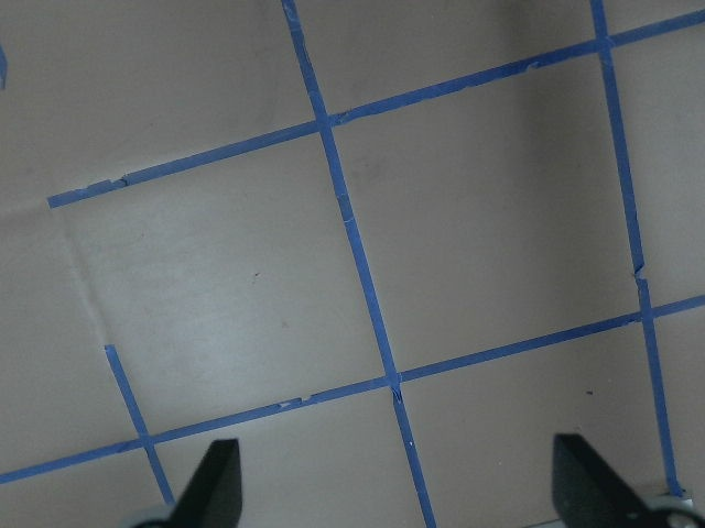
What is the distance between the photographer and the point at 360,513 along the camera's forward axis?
1.667ft

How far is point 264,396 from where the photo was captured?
0.48 m

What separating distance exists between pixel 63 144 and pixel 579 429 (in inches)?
21.05

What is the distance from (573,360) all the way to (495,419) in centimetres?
9.2

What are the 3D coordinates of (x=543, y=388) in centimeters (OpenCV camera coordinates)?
(17.3, 12.1, 47.9)

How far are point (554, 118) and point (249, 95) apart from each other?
256 millimetres

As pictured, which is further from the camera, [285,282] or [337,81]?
[285,282]

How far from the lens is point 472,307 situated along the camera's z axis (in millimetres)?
462

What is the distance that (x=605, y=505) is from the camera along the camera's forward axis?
115mm

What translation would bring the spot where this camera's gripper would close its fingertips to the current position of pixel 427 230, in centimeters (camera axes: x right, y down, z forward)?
(5.0, -8.7, 28.8)

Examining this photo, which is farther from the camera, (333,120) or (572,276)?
(572,276)

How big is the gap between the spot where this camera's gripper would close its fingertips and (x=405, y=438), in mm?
351

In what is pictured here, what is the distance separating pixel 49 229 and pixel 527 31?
0.44m

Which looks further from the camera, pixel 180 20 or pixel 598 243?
pixel 598 243

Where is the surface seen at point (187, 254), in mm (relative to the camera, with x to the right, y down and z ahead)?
(-152, -5, 452)

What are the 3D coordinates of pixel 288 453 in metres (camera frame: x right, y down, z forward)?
(-0.069, 0.188, 0.494)

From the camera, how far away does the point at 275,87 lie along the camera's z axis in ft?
1.39

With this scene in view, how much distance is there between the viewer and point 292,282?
0.46 metres

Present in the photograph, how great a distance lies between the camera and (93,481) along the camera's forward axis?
50.0 centimetres

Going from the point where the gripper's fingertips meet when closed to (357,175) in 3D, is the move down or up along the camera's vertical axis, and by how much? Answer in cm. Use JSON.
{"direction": "up", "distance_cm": 13.3}

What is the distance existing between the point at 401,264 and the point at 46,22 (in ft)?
1.17

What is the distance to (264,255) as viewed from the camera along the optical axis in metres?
0.45

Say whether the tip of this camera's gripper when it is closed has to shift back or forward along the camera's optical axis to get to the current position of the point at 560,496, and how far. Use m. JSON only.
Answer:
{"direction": "back", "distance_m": 0.018}

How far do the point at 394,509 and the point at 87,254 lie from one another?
1.246 ft

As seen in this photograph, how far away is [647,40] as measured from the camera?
0.41m
